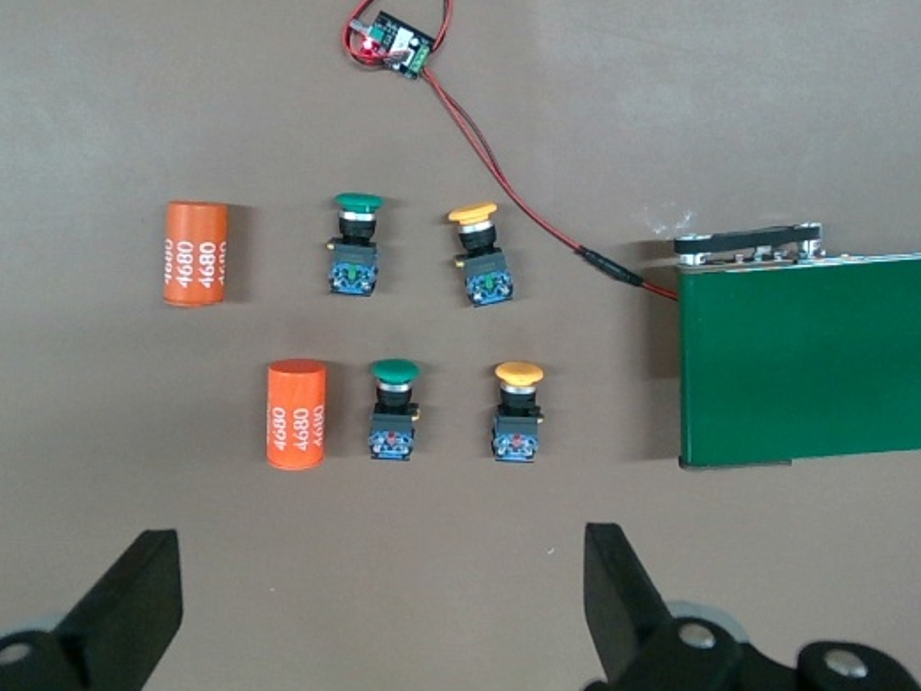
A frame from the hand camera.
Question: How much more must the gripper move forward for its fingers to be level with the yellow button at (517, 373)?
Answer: around 15 in

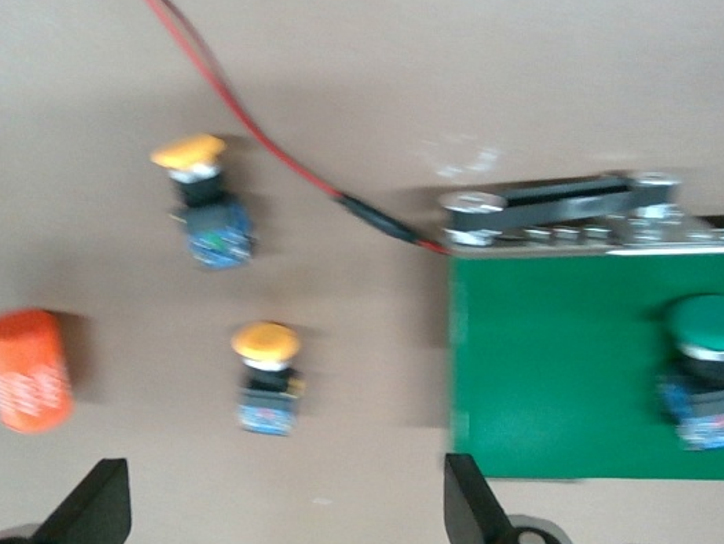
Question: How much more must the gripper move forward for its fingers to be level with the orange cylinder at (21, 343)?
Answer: around 8 in

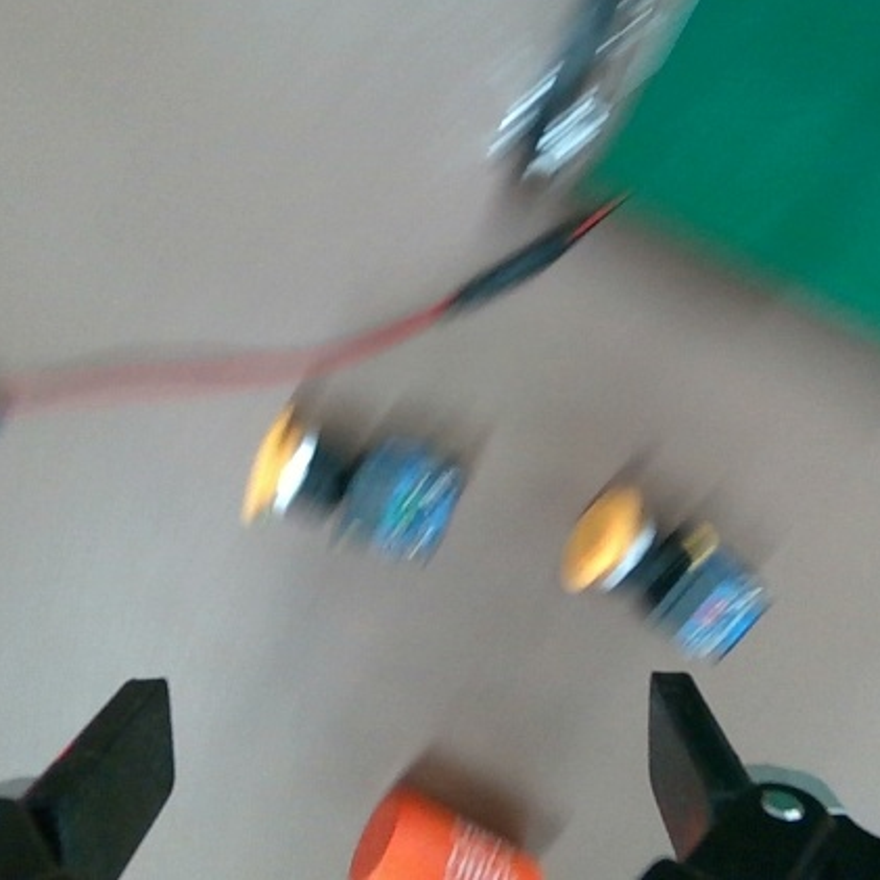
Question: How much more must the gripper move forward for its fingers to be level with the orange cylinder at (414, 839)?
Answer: around 7 in

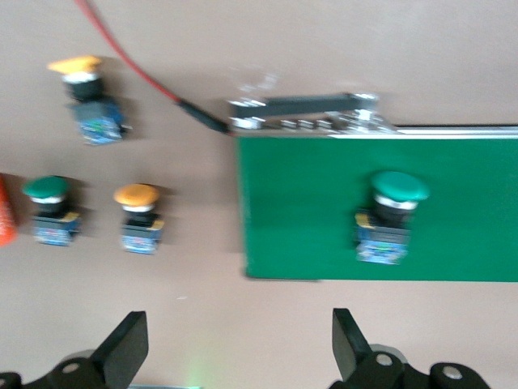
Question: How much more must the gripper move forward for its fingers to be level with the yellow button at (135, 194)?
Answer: around 7 in

